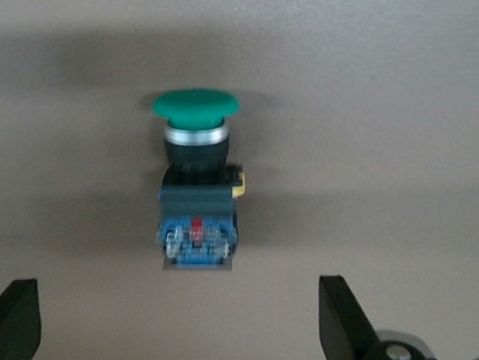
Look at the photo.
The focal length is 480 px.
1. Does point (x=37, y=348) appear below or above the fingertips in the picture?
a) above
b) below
b
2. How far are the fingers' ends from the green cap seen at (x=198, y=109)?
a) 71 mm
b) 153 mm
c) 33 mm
a
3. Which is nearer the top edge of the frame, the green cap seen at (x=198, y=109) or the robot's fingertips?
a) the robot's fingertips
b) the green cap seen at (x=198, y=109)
b
